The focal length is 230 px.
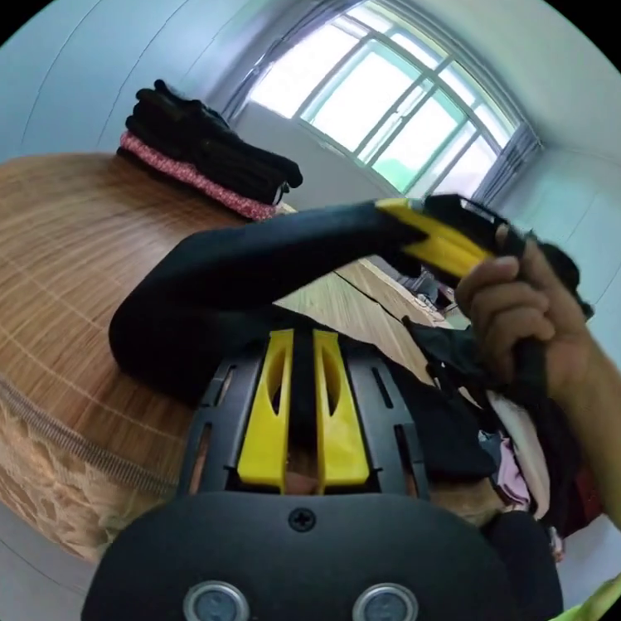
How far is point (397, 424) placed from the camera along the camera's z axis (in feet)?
0.24

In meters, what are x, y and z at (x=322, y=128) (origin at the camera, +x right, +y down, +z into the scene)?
(0.123, -1.618, 1.741)

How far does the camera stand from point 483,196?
188.1 cm

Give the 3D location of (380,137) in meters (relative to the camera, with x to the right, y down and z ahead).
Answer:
(0.642, -1.603, 1.796)

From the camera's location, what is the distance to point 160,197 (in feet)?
1.41

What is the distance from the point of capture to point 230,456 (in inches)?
2.30

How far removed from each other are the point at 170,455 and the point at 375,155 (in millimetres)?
2437

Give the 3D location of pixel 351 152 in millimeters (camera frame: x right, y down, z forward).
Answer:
(377, -1429, 1848)

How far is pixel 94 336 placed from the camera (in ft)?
0.47

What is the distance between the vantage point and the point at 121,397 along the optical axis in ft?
0.42

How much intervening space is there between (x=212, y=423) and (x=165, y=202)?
532 mm

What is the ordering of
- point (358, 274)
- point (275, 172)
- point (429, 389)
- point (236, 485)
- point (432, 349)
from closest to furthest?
1. point (236, 485)
2. point (429, 389)
3. point (275, 172)
4. point (432, 349)
5. point (358, 274)

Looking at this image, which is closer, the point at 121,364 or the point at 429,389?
the point at 121,364

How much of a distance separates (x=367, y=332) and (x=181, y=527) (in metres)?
0.55

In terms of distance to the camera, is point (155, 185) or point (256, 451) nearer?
point (256, 451)

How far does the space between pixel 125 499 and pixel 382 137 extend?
254.8cm

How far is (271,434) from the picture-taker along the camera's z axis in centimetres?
6.7

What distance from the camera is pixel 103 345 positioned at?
5.74 inches

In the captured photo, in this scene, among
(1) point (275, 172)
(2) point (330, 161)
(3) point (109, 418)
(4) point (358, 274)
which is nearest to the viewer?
(3) point (109, 418)

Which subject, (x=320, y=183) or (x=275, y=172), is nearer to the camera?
(x=275, y=172)

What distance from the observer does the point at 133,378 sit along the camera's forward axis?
0.15m

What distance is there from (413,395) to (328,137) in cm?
217.9

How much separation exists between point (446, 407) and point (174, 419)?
0.50 m
